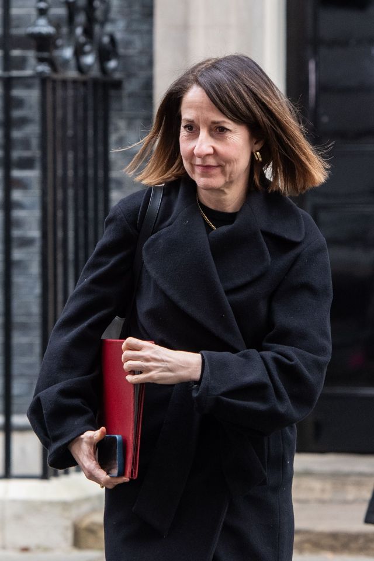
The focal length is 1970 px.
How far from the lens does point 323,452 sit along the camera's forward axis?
11062 millimetres

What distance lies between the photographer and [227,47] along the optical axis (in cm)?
976

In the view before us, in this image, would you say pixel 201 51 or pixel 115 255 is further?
pixel 201 51

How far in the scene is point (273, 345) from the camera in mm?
4359

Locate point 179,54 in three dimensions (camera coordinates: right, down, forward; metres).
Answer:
(-0.04, -1.14, 9.95)

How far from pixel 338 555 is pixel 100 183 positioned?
2.41 metres

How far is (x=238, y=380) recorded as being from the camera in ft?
13.6

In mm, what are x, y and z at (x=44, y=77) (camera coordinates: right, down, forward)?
(-682, -974, 9453)

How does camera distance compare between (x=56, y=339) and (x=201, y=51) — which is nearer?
(x=56, y=339)

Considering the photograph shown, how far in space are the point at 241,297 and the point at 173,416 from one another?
32 centimetres

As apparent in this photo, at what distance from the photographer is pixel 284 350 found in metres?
4.29

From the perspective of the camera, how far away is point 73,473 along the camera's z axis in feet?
32.7

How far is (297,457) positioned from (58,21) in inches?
110

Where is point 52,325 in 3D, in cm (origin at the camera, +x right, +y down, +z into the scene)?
(-66, 22, 974)

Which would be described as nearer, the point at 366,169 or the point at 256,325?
the point at 256,325

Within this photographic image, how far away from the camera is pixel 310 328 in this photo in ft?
14.4

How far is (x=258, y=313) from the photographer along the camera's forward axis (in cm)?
448

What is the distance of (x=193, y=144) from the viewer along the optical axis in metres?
4.44

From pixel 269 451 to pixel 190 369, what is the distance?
0.60 metres

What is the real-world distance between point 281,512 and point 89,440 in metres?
0.58

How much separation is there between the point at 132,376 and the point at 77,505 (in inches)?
216
